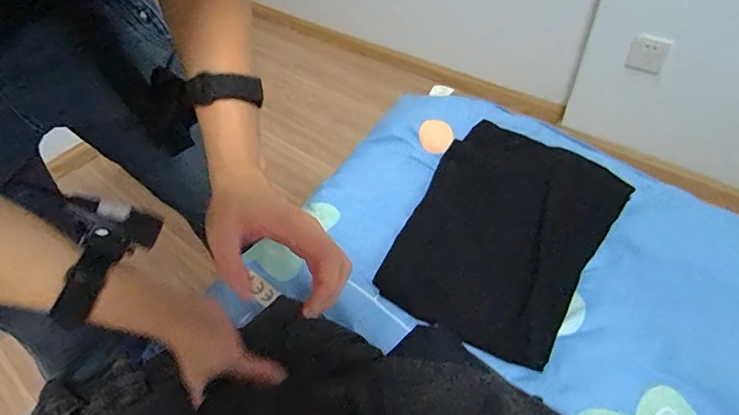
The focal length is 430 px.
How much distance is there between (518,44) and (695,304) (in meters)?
1.069

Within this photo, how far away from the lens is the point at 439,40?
158.6cm

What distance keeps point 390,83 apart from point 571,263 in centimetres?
126.1

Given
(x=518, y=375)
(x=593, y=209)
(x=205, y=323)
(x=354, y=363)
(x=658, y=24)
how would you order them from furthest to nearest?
(x=658, y=24) > (x=593, y=209) > (x=518, y=375) > (x=354, y=363) > (x=205, y=323)

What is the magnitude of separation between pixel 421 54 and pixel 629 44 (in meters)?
0.735

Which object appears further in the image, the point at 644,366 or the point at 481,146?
the point at 481,146

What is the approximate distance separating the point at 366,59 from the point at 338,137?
50.1 centimetres

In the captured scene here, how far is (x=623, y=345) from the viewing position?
0.542 metres

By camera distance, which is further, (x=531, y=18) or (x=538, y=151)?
(x=531, y=18)

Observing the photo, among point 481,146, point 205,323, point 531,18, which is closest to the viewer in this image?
point 205,323

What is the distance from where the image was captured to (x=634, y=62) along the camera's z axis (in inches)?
43.54

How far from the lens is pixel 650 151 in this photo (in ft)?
4.303

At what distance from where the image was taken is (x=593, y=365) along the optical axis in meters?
0.534

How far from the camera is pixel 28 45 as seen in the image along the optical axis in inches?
15.76

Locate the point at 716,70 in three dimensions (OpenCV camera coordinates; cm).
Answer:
(78.1, -30.9, 96.7)

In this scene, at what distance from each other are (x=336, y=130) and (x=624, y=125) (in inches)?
35.29

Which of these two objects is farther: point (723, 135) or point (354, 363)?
point (723, 135)

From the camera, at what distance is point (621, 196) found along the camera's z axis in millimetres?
628

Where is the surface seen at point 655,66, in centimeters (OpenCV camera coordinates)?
(70.4, -34.6, 105.6)

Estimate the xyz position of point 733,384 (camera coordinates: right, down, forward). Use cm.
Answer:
(41.1, 20.0, 49.0)

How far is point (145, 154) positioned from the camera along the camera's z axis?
55.2cm

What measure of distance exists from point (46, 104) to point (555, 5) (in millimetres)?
1265

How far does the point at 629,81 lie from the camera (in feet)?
3.761
